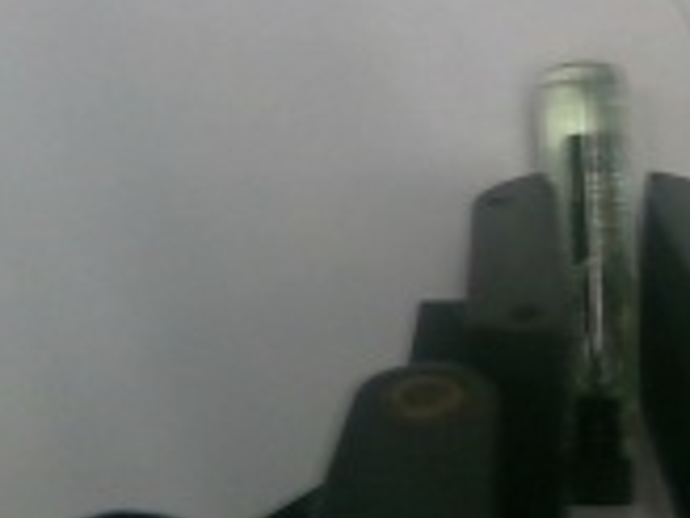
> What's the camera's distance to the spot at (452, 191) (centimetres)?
About 11.6 cm.
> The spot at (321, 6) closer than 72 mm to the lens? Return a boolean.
False
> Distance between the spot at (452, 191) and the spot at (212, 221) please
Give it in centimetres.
The distance is about 3.2 cm.
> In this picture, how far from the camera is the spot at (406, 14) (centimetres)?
Somewhere near 12.2 cm.
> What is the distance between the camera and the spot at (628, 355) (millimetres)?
88 mm from the camera.
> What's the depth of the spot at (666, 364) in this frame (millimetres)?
81 mm or so.
